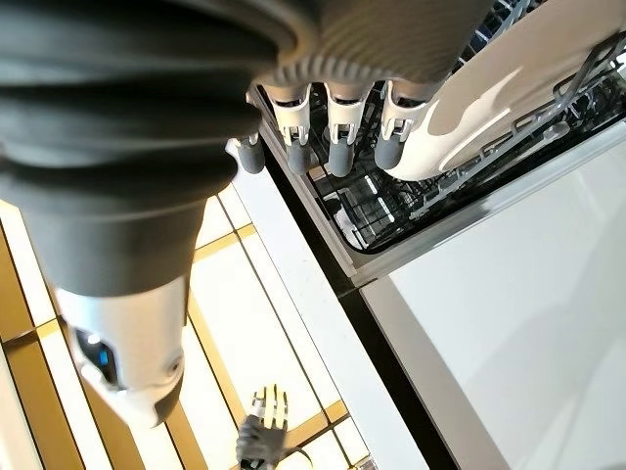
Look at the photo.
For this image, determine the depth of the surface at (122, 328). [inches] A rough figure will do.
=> 3 in
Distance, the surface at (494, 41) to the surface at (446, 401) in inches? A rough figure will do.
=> 11 in
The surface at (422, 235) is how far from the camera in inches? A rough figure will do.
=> 14 in
